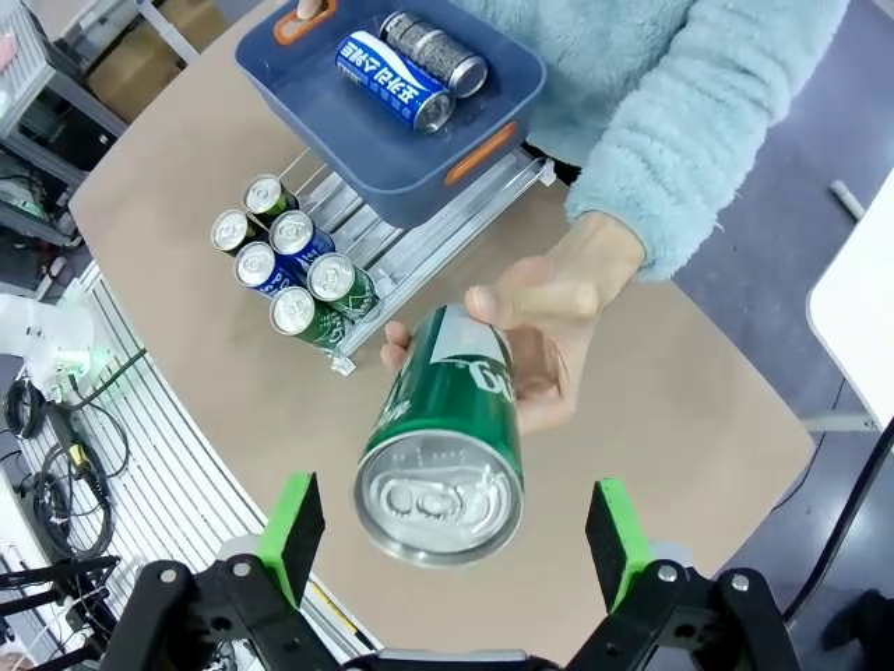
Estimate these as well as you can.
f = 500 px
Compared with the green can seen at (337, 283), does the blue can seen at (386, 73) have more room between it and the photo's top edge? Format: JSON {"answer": "no"}
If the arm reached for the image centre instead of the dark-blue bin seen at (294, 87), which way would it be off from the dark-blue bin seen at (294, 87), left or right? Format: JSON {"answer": "right"}
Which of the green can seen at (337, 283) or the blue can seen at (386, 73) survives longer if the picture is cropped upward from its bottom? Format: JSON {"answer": "the blue can"}
